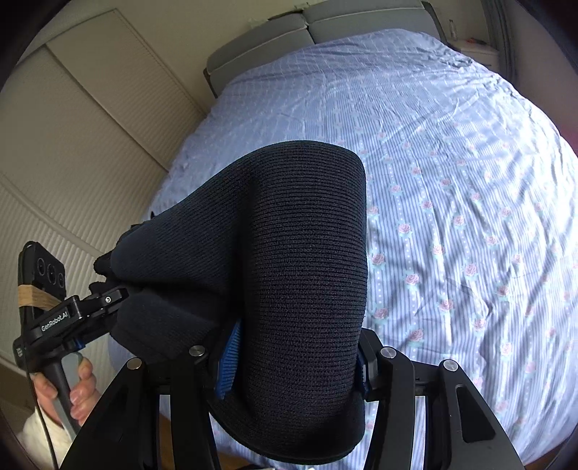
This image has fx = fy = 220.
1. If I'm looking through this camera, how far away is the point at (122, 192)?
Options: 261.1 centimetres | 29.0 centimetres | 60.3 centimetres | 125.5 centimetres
125.5 centimetres
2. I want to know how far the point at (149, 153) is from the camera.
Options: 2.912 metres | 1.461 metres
1.461 metres
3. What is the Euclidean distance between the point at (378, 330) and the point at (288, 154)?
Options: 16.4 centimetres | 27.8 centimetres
27.8 centimetres
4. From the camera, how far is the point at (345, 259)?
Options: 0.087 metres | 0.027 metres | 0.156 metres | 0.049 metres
0.087 metres
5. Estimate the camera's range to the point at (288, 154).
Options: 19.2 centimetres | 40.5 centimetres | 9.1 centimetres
9.1 centimetres
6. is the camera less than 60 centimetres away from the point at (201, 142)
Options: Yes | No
No
